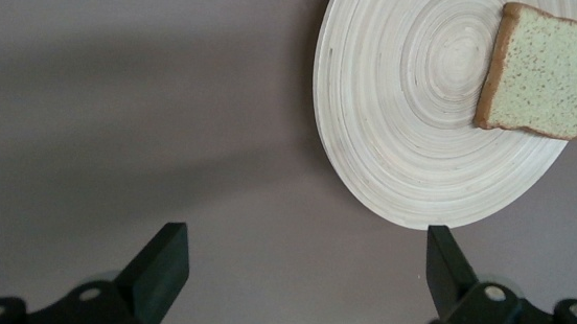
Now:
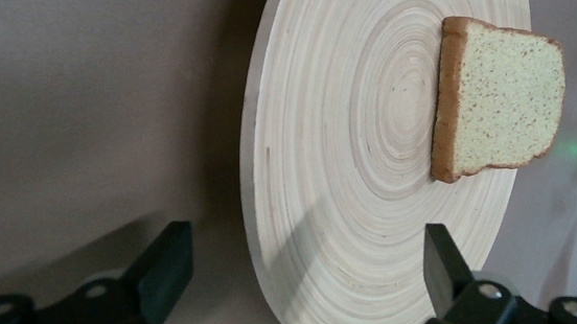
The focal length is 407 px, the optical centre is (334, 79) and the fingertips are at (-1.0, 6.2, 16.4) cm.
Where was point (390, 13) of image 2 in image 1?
out of view
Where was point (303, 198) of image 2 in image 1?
[354, 92]
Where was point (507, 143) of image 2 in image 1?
[549, 115]
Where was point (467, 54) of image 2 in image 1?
[517, 33]
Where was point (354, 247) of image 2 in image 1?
[390, 141]
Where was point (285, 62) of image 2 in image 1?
[351, 5]
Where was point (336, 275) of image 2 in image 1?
[370, 149]
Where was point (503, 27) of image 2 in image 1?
[560, 17]
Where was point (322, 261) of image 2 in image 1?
[361, 136]
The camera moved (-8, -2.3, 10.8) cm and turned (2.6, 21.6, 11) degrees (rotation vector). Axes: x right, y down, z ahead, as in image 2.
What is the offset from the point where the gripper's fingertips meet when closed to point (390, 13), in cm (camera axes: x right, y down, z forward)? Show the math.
Same point in image 1: out of view, so can't triangulate
Depth ~ 23.2 cm
Right of the camera = (x - centre x) * depth / focal length = (390 - 334) * 23.2 / 407 = 3.2 cm
Down from the camera = (y - centre y) * depth / focal length = (13 - 79) * 23.2 / 407 = -3.8 cm
From the fingertips = (right, down, depth) - fingertips = (3.2, -3.8, 23.2) - (-1.0, 6.2, 16.4) = (4.2, -10.0, 6.8) cm
Is that point where the fingertips would close? no
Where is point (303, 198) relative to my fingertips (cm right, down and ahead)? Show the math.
Same point in image 1: (354, 92)
Lens distortion: small
With the camera's turn undone = (354, 92) rotated by (-2.6, -21.6, -11) degrees = (201, 123)
Disparity in x = 201 - 303 = -102 px
Pixels from centre = 201 - 334 = -133 px
Depth = (focal length * move right - pixels from centre * move ahead) / disparity = (407 * (-8) - (-133) * 10.8) / (-102) = (-3256 - (-1436.4)) / (-102) = -1819.6 / (-102) = 17.8 cm
Right of the camera = (x - centre x) * depth / focal length = (303 - 334) * 17.8 / 407 = -1.4 cm
Down from the camera = (y - centre y) * depth / focal length = (198 - 79) * 17.8 / 407 = 5.2 cm
From the fingertips = (right, down, depth) - fingertips = (-1.4, 5.2, 17.8) - (-1.0, 6.2, 16.4) = (-0.4, -1.0, 1.4) cm
Is that point where the fingertips would close? maybe
